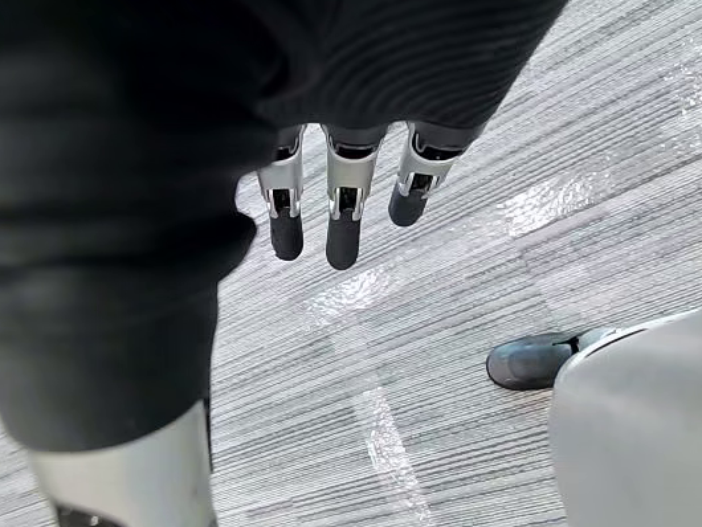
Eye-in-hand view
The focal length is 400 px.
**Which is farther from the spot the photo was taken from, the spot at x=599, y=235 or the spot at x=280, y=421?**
the spot at x=280, y=421

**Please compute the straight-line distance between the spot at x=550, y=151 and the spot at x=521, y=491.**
43.5cm

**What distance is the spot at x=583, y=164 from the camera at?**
54.6cm

